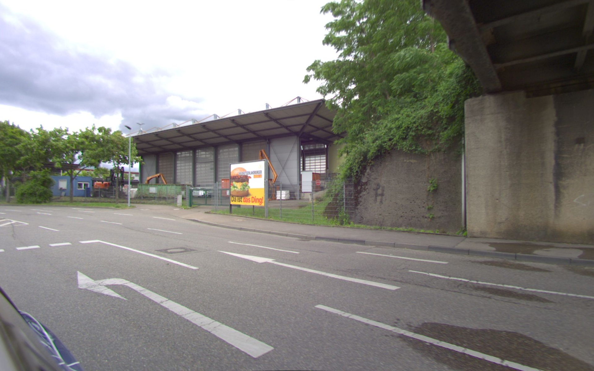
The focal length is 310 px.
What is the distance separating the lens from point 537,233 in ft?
28.9

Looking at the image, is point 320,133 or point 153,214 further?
point 320,133

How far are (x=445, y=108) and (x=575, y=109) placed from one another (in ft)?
11.4

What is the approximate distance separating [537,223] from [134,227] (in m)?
14.4

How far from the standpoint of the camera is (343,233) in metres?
11.0

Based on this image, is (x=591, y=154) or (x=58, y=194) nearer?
(x=591, y=154)

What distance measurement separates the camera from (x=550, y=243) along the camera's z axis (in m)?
8.10

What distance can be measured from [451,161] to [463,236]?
9.16 ft

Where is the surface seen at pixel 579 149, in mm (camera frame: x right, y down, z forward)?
(7690, -903, 8268)

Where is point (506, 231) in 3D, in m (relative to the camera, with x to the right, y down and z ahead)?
(6.42, 1.36, 9.24)

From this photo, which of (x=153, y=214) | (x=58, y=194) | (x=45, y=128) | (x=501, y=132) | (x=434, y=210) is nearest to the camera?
(x=501, y=132)

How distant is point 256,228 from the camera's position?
1355 centimetres

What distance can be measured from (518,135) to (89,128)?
137 ft

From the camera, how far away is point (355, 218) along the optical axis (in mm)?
13477

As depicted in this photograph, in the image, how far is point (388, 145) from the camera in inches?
489

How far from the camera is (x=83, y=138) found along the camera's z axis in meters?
35.1

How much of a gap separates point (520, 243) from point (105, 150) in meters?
34.7

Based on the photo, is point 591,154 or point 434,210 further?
point 434,210

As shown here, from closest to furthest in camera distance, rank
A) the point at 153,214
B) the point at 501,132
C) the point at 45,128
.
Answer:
the point at 501,132 < the point at 153,214 < the point at 45,128

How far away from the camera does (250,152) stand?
4332 cm

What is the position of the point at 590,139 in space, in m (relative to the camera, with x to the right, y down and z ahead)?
(7.89, -1.16, 8.17)

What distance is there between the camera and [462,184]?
10.6m

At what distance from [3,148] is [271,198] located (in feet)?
129
